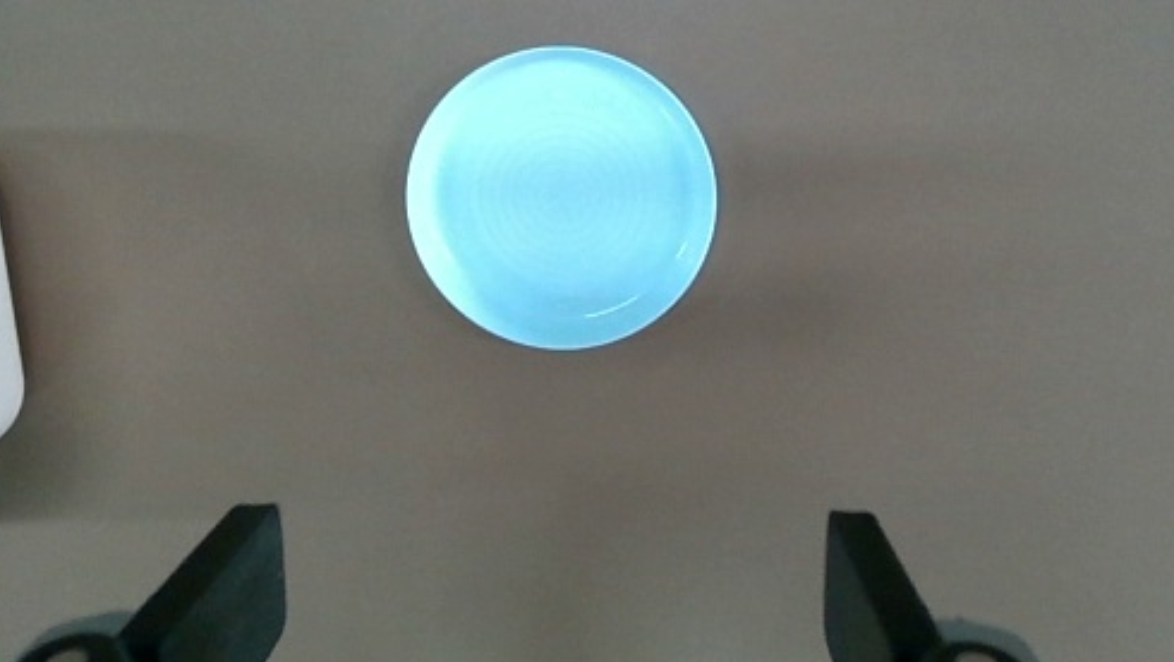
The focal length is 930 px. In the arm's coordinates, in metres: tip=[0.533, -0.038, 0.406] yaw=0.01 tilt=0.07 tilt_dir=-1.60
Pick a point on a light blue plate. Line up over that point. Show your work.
Light blue plate: pixel (561, 197)
Going straight down, the gripper lands at: (601, 174)
Error right in the picture ~ -0.024 m
Error up in the picture ~ -0.014 m
Picture right, in the arm's axes = (cos(yaw), sin(yaw)) = (cos(0.01), sin(0.01)) = (1.000, 0.010)
Picture up, in the arm's axes = (-sin(yaw), cos(yaw)) = (-0.010, 1.000)
Move = error right * picture right + error up * picture up = -0.024 * (1.000, 0.010) + (-0.014) * (-0.010, 1.000) = (-0.024, -0.014) m
Goal = tip + move = (0.533, -0.038) + (-0.024, -0.014) = (0.509, -0.052) m
Length of the move = sqrt((-0.024)**2 + (-0.014)**2) = 0.028 m
Already lined up (within 0.02 m)? 0.028 >= 0.02, so no
